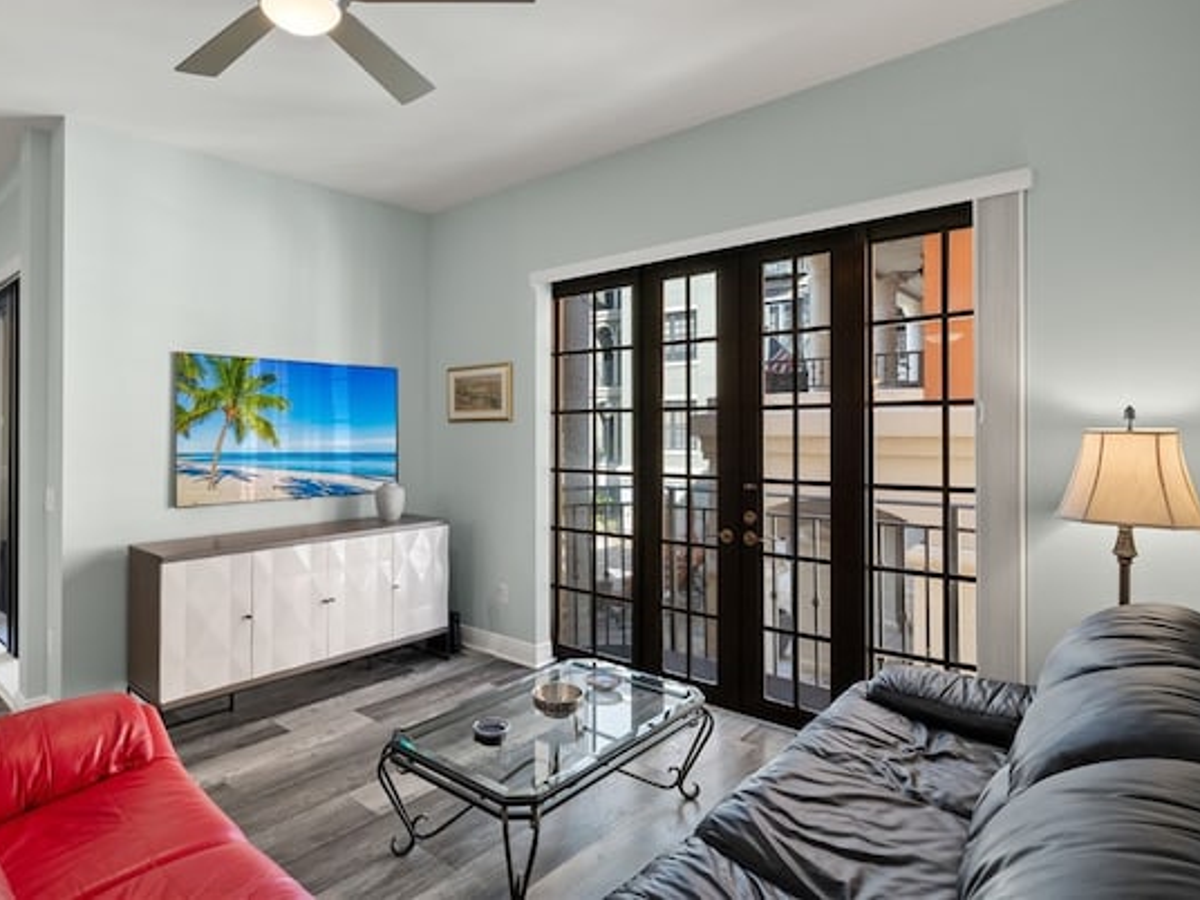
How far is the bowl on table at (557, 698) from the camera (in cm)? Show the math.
Edges: (532, 697), (582, 697)
Actual span ~ 17.9 cm
Apparent span = 582 - 532 = 50 px
Focal length ~ 700 px
Distance from the camera = focal length * actual span / apparent span = 700 * 17.9 / 50 = 250.6 cm
